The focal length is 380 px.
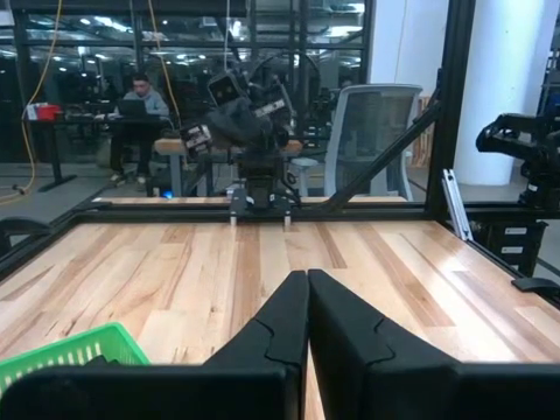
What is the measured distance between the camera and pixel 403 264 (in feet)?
1.933

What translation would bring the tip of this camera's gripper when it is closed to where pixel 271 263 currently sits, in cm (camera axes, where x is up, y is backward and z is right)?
(-6.2, -47.2, -2.2)

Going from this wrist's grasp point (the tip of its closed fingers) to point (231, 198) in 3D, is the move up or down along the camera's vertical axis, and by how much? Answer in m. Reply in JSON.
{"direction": "up", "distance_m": 0.042}

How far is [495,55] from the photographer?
3.450m

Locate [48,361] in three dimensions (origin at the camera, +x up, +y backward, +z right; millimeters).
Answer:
(-118, -288, -180)

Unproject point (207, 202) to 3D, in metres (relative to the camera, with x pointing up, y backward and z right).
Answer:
(0.017, -0.843, -0.163)

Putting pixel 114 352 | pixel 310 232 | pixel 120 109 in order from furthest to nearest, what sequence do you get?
1. pixel 120 109
2. pixel 310 232
3. pixel 114 352

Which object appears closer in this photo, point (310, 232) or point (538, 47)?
point (310, 232)

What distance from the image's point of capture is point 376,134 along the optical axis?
1833 millimetres

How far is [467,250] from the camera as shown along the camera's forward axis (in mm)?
647

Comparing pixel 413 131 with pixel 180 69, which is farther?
pixel 180 69

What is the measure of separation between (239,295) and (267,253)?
137mm

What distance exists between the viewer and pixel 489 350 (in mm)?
389

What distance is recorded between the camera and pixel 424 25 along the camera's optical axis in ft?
11.291

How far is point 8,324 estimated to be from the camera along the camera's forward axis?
415 mm

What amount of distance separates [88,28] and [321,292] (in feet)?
14.918

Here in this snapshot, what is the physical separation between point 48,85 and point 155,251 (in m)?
4.181

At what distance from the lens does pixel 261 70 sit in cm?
62.1

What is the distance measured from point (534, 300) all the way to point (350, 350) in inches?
21.32

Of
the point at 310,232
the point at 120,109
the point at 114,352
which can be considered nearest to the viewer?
the point at 114,352

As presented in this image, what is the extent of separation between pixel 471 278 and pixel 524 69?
3727mm

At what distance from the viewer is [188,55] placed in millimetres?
3840

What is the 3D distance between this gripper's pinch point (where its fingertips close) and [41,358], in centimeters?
27.9

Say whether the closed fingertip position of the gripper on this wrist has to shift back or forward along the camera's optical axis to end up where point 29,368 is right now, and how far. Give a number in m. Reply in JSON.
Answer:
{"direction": "forward", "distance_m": 0.172}

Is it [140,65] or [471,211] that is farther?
[140,65]

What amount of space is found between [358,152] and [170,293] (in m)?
1.479

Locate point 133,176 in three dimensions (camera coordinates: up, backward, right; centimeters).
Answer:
(30.7, -346.0, -134.9)
